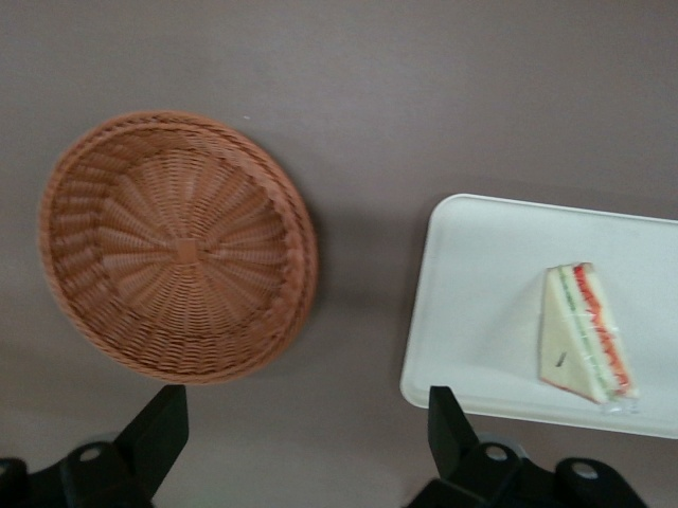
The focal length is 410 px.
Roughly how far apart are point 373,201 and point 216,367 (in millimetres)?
258

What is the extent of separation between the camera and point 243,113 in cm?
43.2

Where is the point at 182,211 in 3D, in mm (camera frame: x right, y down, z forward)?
(-176, -53, 452)

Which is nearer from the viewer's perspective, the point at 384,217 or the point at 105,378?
the point at 384,217

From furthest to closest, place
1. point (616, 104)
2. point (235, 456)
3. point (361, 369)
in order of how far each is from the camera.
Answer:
point (235, 456), point (361, 369), point (616, 104)

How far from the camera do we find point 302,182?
0.449 metres

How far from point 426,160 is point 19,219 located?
0.471 meters

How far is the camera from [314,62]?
417 millimetres

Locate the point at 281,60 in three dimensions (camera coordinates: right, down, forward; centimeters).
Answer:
(-6.2, -20.3, 41.8)

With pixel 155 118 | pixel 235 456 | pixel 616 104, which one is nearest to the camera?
pixel 155 118

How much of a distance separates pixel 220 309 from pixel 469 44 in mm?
391

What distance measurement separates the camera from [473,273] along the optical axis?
0.467 metres

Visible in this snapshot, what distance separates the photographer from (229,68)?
422mm

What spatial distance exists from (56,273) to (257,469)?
35.3 cm

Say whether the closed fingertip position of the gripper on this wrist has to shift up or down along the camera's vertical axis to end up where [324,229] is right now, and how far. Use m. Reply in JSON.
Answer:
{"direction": "up", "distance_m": 0.087}

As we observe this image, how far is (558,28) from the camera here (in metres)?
0.399

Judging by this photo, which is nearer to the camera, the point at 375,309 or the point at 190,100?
the point at 190,100

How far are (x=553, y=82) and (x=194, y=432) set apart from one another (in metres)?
0.595

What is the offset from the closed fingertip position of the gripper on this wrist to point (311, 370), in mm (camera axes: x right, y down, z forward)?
(-25, 86, 348)

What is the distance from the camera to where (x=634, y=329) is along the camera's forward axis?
0.477 meters

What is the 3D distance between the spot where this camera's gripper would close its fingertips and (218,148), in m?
0.314

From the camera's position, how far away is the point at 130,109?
437 millimetres

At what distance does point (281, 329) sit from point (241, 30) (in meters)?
0.310

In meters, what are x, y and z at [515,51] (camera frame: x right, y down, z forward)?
(0.172, -0.207, 0.406)

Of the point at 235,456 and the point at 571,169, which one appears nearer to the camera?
the point at 571,169

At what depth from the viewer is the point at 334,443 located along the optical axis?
54.0 cm

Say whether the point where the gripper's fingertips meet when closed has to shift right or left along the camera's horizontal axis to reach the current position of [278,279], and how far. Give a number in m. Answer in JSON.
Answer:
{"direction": "left", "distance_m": 0.060}
